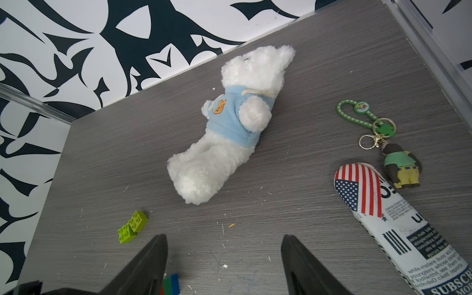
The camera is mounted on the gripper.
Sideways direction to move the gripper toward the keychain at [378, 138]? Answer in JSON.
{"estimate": "right"}
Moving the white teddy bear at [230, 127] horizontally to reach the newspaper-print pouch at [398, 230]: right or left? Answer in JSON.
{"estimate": "right"}
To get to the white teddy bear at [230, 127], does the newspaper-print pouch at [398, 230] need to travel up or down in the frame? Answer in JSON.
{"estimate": "up"}
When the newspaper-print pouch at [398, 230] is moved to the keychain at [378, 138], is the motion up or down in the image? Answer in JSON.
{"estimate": "up"}
